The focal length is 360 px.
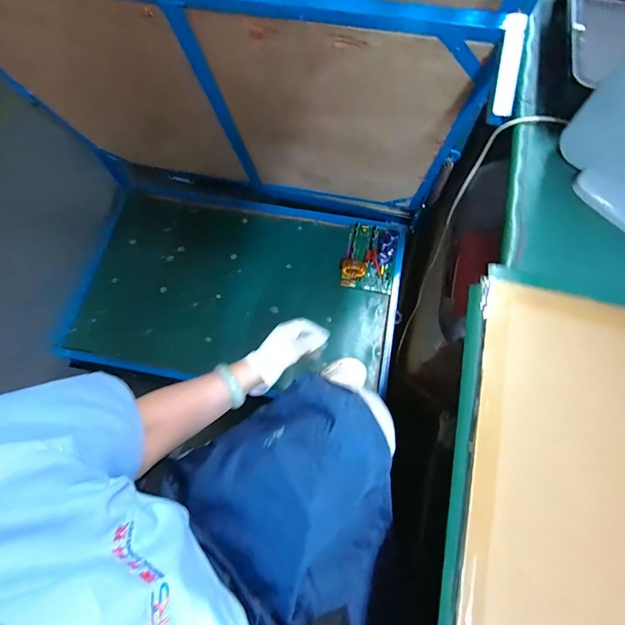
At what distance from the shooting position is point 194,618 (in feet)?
0.878

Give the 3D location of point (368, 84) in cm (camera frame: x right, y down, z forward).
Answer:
(8.3, -33.4, 53.1)

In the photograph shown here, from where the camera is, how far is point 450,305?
77.5 centimetres

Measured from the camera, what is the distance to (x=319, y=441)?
0.425 meters

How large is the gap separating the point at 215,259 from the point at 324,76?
60.7cm

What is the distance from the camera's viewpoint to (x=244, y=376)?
21.15 inches

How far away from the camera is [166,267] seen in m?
1.017

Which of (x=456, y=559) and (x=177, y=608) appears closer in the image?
(x=177, y=608)

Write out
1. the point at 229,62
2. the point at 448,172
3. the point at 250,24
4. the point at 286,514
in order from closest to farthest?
the point at 286,514 < the point at 250,24 < the point at 229,62 < the point at 448,172

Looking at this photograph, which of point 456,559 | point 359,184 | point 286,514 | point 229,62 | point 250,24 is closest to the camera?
point 456,559

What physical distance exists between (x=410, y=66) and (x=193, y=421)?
22.12 inches

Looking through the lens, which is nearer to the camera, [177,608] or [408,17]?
[177,608]

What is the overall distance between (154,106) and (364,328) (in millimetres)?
702

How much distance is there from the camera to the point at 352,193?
0.947 m

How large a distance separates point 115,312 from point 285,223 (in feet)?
1.728

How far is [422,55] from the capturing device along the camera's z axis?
46.8cm

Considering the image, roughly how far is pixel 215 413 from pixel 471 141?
64.4 centimetres

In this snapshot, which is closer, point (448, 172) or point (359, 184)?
point (448, 172)

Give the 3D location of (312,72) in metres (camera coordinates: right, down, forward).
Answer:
(0.000, -0.348, 0.526)

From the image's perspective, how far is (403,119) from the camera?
585 millimetres

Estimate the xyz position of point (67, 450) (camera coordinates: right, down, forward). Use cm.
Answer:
(-16.9, 9.5, 24.9)

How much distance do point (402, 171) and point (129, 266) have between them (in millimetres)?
767

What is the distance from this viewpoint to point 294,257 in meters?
1.012
